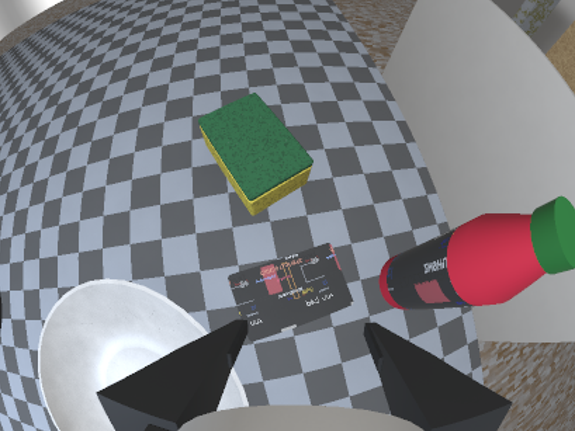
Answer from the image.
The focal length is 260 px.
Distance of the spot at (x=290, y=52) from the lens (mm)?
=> It's about 285 mm away.
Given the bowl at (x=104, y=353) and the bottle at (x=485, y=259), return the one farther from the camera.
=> That's the bowl.
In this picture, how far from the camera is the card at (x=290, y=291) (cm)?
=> About 19 cm from the camera.
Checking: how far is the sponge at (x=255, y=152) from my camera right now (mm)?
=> Its depth is about 188 mm.
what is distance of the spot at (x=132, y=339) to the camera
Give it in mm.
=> It's roughly 166 mm from the lens.
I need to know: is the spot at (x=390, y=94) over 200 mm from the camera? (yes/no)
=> Yes.
